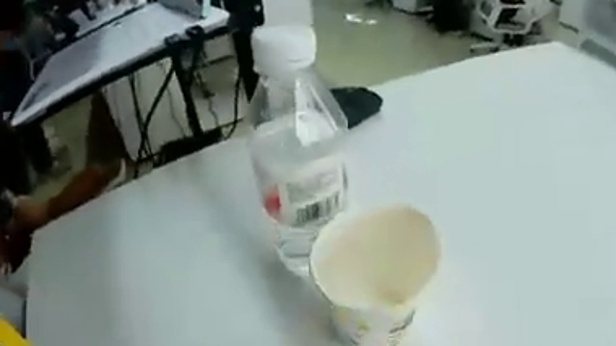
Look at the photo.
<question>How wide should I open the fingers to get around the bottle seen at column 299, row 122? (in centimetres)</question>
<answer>about 5.0 cm</answer>
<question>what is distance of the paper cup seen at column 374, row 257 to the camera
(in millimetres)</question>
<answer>about 194 mm</answer>
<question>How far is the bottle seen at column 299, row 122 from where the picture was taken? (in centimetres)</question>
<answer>about 17.1 cm</answer>
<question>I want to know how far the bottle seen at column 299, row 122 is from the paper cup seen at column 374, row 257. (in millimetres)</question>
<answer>about 88 mm</answer>
